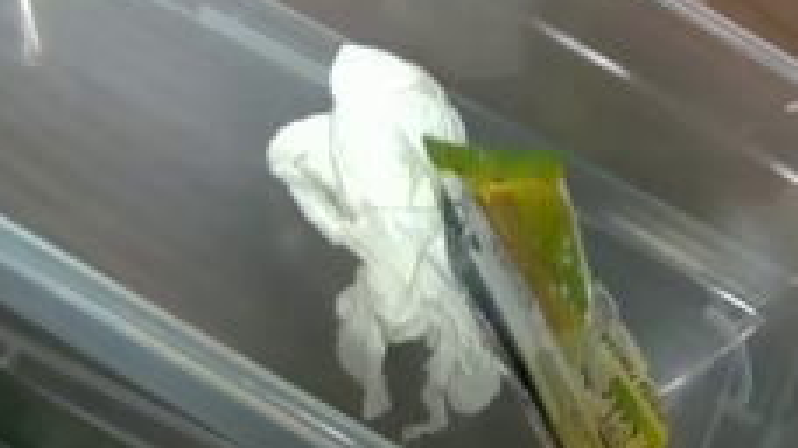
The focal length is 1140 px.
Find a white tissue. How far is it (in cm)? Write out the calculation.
Position in the image: (348, 162)
Edge pixels: (336, 62), (462, 415)
Apparent size = sqrt((462 - 336)^2 + (415 - 62)^2) = 375 px
Real size: about 10.4 cm
Depth = focal length * real size / apparent size = 1140 * 10.4 / 375 = 31.6 cm
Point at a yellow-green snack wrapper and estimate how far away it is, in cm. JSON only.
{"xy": [512, 222], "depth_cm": 30.7}
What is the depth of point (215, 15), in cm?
35.9
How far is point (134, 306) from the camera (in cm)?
22.5
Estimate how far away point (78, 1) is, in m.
0.354
